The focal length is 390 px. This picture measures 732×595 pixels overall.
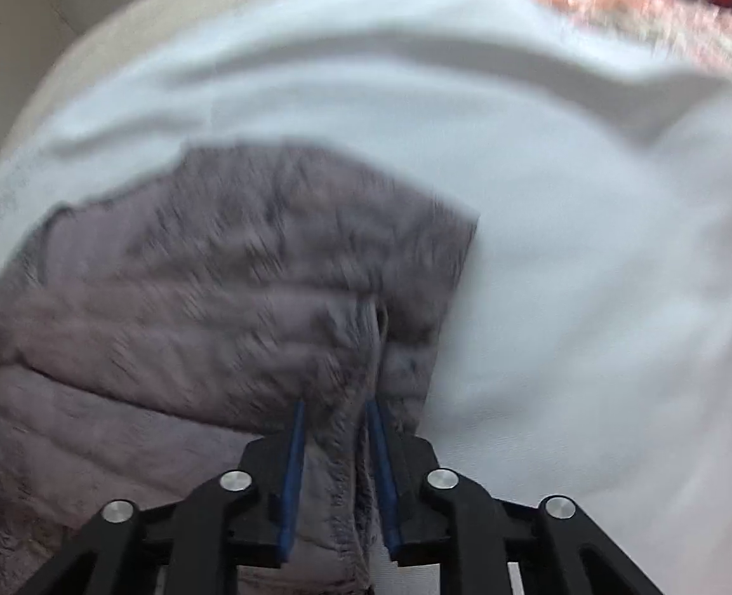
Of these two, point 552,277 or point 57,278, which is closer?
point 552,277

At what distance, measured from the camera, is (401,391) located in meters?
0.138

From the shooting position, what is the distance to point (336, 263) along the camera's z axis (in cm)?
15.5

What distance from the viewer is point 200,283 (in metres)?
0.166

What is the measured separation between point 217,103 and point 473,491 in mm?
318

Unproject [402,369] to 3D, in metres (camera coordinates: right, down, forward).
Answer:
(0.013, 0.026, 0.140)

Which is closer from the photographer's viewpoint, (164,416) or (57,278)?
(164,416)

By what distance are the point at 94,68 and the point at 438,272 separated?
698mm

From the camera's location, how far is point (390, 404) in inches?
5.34

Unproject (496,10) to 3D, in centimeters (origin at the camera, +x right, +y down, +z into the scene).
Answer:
(11.5, -24.1, 25.3)

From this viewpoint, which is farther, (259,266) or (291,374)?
(259,266)

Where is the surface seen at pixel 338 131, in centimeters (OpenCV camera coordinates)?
(-1.6, -10.3, 22.9)

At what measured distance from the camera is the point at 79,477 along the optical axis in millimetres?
136

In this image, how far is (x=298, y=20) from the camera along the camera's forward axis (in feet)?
1.000

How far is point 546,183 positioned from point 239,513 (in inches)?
7.78

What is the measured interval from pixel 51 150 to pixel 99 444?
17.89 inches

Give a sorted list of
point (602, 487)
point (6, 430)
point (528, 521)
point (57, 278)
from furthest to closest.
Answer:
point (57, 278) → point (6, 430) → point (602, 487) → point (528, 521)

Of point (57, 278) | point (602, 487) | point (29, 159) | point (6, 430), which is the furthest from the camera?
point (29, 159)

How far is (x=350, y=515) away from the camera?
0.373ft

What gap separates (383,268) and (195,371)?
8.5 centimetres

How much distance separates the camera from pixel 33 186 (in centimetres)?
34.6

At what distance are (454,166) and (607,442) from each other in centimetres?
15.6

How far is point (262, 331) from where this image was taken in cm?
14.3
